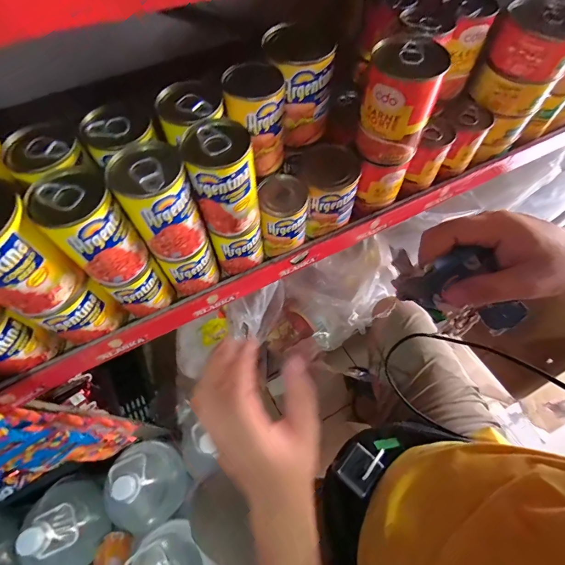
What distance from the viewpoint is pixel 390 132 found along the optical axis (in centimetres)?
31.2

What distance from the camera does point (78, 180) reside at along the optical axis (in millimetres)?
233

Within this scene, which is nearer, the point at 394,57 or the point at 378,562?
the point at 394,57

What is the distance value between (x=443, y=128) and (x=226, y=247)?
0.278 meters

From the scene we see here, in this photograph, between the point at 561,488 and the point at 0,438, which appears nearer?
the point at 0,438

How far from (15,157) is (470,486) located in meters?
0.498

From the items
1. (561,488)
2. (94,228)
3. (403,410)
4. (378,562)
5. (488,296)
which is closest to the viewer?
(94,228)

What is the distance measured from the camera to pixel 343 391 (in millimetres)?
1076

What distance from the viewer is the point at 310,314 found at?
78.9cm

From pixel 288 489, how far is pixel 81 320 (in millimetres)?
233

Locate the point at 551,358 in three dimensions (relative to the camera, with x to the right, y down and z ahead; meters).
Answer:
(0.907, 0.258, 1.120)

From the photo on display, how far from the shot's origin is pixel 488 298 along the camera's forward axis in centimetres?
27.2

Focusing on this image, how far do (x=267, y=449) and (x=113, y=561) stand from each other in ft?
1.984

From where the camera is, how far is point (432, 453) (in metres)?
0.394

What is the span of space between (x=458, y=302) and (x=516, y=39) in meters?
0.279

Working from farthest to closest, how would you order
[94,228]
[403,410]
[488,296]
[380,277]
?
1. [380,277]
2. [403,410]
3. [488,296]
4. [94,228]

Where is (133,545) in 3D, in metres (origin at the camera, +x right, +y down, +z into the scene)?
(-0.299, 0.526, 0.666)

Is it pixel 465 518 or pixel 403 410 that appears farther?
pixel 403 410

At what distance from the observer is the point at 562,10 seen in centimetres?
34.7

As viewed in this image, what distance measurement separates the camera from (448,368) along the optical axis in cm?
60.7

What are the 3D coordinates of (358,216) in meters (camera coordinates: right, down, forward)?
(0.093, -0.081, 0.409)

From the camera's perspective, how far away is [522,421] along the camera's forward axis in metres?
0.789

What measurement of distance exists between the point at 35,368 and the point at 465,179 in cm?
53.6
